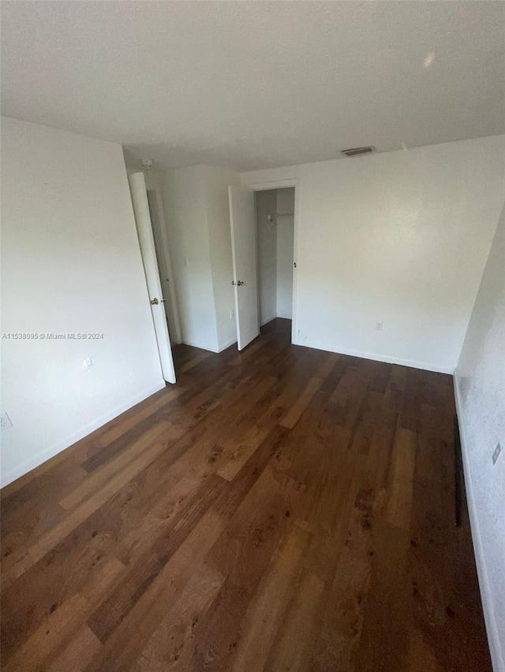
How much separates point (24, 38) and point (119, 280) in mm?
1466

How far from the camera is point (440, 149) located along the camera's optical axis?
7.70 feet

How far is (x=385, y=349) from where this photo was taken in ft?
10.3

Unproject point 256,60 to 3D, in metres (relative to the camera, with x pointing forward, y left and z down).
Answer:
(1.13, -0.02, -1.20)

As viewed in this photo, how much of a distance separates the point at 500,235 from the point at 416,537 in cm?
235

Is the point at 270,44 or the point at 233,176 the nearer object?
the point at 270,44

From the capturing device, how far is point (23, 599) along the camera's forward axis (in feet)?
3.99

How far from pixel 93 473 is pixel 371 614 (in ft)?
5.94

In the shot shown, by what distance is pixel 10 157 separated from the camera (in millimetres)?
1558

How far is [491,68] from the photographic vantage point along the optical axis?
1.22 m

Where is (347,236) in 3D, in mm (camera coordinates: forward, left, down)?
(2977, -1082, -1131)

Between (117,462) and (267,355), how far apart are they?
2059 millimetres

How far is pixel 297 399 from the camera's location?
2.55m

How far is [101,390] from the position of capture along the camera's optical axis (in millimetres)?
2260

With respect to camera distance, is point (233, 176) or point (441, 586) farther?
point (233, 176)

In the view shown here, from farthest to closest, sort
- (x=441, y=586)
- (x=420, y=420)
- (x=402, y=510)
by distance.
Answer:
(x=420, y=420) → (x=402, y=510) → (x=441, y=586)

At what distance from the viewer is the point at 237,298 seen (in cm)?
332

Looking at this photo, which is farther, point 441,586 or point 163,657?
point 441,586

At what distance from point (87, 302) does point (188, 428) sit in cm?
131

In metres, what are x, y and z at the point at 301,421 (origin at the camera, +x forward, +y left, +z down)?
(2.27, -0.42, 0.75)

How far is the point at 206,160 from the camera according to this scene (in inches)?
106

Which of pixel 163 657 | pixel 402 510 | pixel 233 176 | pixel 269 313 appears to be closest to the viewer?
pixel 163 657

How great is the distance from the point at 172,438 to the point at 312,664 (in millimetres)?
1504
